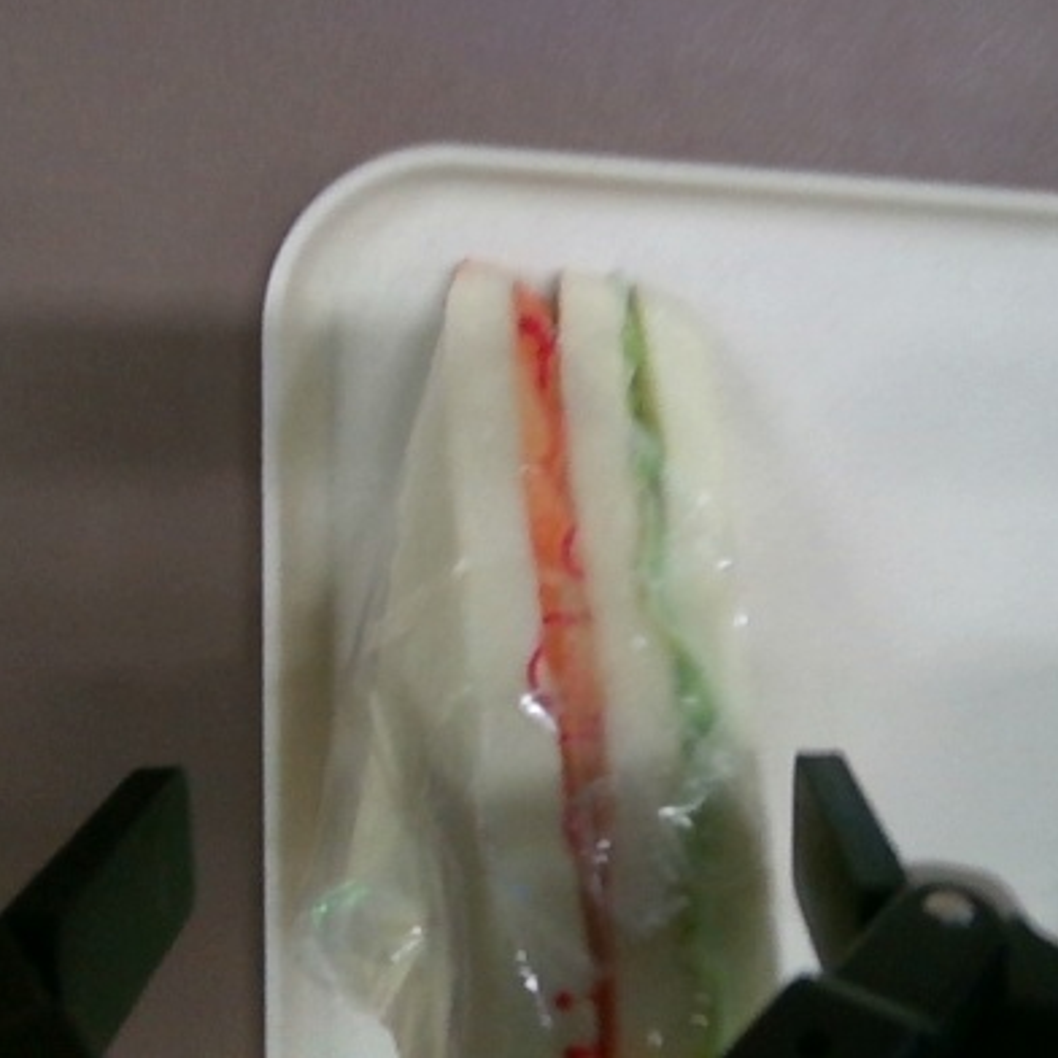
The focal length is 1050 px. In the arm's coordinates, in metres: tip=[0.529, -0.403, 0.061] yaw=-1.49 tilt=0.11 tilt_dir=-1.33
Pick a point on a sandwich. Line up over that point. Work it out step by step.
Sandwich: at (587, 651)
Spot straight below the gripper: (567, 759)
Offset right in the picture ≈ 0.003 m
Offset up in the picture ≈ 0.017 m
Picture right, in the arm's axes = (cos(yaw), sin(yaw)) = (cos(-1.49), sin(-1.49)) = (0.081, -0.997)
Picture up, in the arm's axes = (-sin(yaw), cos(yaw)) = (0.997, 0.081)
Move = offset right · picture right + offset up · picture up = 0.003 · (0.081, -0.997) + 0.017 · (0.997, 0.081) = (0.017, -0.002) m
Goal = tip + move = (0.529, -0.403) + (0.017, -0.002) = (0.546, -0.405) m
Distance to move = √(0.017² + (-0.002)²) = 0.017 m
Lined up already (within 0.02 m)? 0.017 < 0.02, so yes
